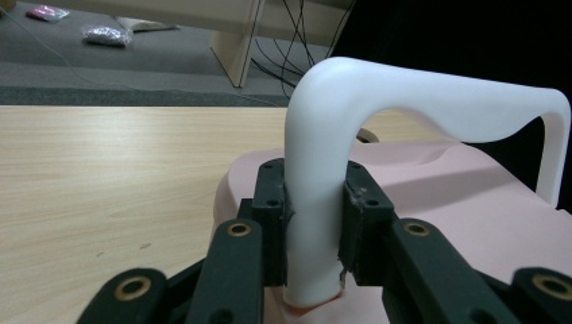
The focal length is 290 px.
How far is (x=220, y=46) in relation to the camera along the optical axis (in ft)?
6.176

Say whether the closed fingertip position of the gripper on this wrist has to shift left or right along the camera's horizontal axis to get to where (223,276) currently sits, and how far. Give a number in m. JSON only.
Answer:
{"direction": "left", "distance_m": 0.021}

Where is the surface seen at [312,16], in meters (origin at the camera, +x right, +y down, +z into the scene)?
(0.144, -0.787, 1.576)

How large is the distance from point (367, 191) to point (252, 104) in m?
1.635

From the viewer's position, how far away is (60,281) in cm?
20.8

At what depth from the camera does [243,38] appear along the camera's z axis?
1577mm

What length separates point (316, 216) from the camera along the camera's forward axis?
0.287ft

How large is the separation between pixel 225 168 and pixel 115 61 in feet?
5.208

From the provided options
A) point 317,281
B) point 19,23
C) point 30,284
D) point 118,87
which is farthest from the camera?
point 19,23

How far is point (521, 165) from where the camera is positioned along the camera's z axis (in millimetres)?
966

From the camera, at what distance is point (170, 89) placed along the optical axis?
5.032 feet

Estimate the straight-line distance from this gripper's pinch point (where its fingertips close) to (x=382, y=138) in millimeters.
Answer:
443

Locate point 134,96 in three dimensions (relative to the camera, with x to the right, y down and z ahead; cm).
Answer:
(-72.6, -31.6, 139.7)

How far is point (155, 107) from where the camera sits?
15.16 inches

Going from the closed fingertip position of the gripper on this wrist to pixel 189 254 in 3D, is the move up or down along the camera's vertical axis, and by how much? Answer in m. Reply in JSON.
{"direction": "down", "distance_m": 0.072}

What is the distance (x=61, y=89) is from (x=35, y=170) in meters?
1.303

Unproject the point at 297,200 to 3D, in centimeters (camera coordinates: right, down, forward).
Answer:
(0.3, 1.1, 8.7)

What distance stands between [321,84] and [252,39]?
5.316 feet

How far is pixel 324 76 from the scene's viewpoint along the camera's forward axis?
7.7cm

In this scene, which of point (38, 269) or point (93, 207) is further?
point (93, 207)

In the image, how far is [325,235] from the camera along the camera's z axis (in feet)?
0.292

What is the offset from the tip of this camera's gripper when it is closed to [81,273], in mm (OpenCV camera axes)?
(-162, 75, 103)

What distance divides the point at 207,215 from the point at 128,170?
9.4 centimetres

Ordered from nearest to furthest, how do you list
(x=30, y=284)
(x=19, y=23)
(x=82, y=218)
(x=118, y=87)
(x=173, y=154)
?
1. (x=30, y=284)
2. (x=82, y=218)
3. (x=173, y=154)
4. (x=118, y=87)
5. (x=19, y=23)

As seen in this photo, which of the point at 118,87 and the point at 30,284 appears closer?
the point at 30,284

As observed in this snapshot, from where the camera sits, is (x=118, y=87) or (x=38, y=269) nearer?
(x=38, y=269)

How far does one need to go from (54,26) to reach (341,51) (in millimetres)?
1595
